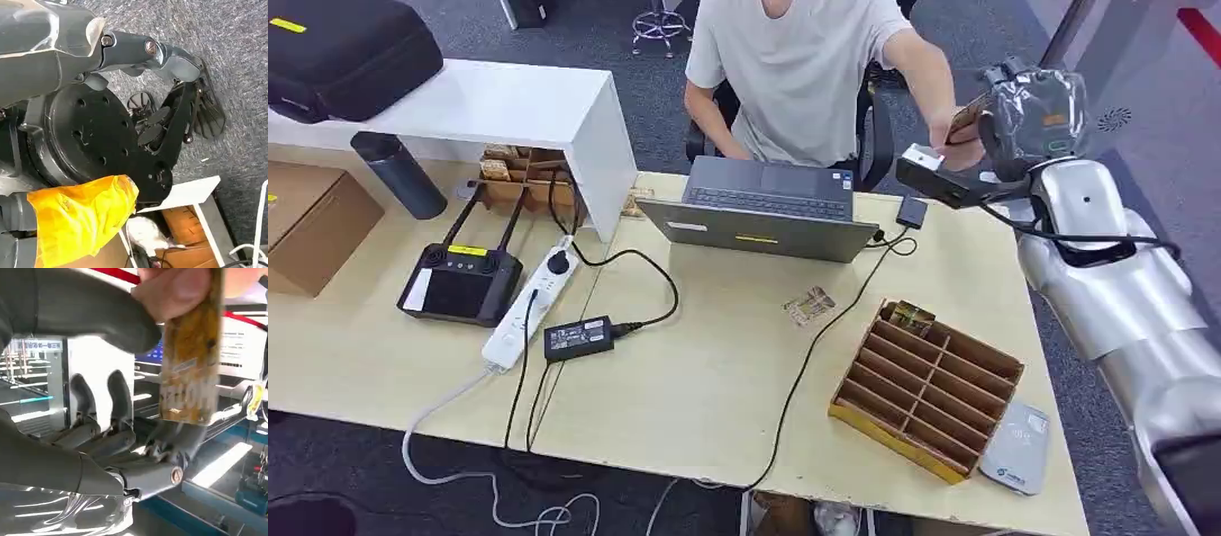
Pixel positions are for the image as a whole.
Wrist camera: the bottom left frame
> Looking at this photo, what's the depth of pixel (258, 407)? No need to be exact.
Roughly 1.9 metres from the viewpoint.
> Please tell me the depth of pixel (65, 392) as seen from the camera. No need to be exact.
About 4.0 metres from the camera.
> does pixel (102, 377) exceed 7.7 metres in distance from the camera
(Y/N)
N
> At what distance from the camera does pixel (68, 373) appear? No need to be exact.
Somewhere near 3.6 metres.
